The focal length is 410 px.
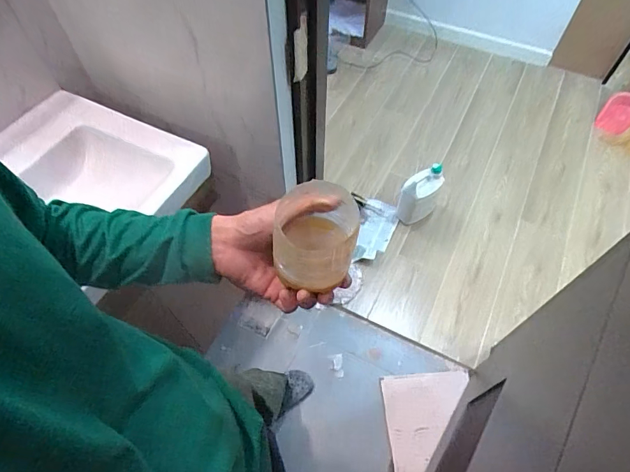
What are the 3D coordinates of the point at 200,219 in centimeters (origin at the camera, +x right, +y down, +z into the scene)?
(-11.7, -1.7, 41.6)

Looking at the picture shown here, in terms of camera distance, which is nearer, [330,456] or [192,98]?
[192,98]

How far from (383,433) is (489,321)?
2.019 ft

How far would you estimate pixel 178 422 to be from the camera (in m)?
0.368

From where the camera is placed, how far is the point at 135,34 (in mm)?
771

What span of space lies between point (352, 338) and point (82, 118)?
1148 millimetres

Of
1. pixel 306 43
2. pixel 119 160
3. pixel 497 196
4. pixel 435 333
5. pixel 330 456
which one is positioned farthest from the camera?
pixel 497 196

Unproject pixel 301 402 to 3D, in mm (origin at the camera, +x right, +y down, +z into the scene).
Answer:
(-48, 580, 1412)

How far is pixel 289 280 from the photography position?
38.5 cm

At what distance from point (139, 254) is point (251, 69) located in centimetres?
53.2

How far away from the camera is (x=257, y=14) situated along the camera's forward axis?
0.663 m

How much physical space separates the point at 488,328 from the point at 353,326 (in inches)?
20.99

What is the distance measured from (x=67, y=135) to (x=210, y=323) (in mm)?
912

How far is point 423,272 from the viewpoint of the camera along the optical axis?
1707 millimetres

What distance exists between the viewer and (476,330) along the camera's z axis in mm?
1585

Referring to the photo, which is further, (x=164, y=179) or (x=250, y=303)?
(x=250, y=303)

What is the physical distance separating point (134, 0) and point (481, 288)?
5.241 ft

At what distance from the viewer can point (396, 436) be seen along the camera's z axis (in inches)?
54.16

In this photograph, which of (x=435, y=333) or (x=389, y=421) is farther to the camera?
(x=435, y=333)

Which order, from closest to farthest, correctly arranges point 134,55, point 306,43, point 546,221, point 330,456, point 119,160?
point 306,43 < point 134,55 < point 119,160 < point 330,456 < point 546,221

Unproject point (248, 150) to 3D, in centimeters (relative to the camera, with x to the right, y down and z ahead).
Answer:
(-16.6, -21.3, 100.9)

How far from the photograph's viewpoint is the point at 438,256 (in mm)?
1795

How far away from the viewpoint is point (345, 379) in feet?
4.858
